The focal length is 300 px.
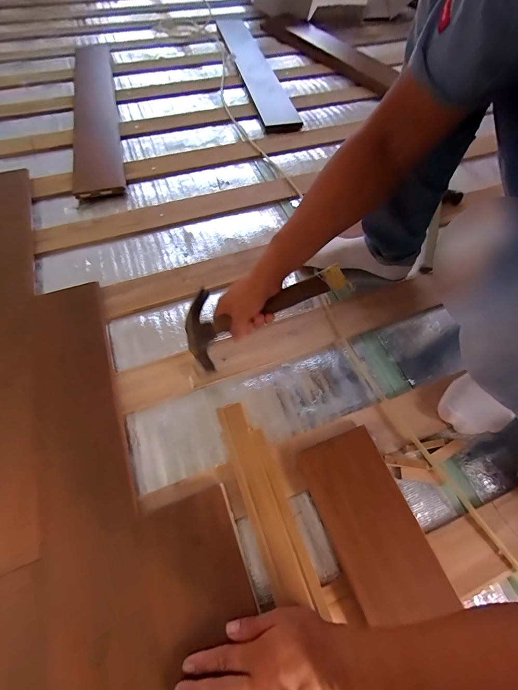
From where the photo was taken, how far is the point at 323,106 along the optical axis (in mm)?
1033

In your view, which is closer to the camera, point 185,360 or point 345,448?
point 345,448

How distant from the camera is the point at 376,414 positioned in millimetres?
517

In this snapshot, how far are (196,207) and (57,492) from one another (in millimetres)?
655

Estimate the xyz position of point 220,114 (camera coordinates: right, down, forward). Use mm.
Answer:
(-122, -736, 974)

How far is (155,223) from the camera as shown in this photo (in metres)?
0.719

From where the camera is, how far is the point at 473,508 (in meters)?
0.455

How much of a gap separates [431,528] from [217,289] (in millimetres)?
547

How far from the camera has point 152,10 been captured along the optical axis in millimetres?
1363

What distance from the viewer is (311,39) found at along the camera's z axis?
53.47 inches

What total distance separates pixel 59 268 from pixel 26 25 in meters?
1.358

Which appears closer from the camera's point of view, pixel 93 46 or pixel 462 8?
pixel 462 8

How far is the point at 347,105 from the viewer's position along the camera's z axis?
1042mm

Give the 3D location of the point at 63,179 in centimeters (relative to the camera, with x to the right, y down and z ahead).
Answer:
(-51.5, -43.5, 80.2)

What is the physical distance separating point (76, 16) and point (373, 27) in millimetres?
1295

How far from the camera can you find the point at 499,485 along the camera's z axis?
0.469 m

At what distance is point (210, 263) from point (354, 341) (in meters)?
0.349

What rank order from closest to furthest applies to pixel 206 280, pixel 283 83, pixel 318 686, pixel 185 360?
pixel 318 686 → pixel 185 360 → pixel 206 280 → pixel 283 83

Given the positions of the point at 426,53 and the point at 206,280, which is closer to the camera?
the point at 426,53

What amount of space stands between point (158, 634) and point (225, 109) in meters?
1.278

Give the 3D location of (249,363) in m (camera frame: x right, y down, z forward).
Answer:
(-0.017, 0.034, 0.554)

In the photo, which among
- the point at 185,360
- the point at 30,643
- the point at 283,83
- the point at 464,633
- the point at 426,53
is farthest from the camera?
the point at 283,83

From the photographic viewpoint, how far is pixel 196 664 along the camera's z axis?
34.1cm
